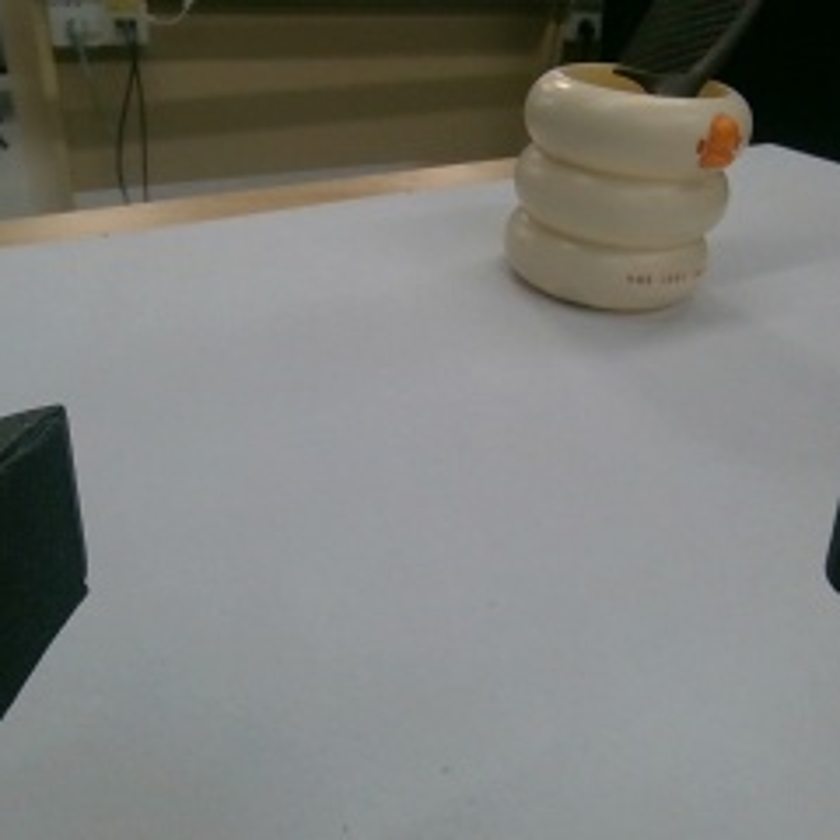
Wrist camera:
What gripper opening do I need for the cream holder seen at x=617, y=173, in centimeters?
9.8
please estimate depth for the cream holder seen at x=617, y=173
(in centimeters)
33.5
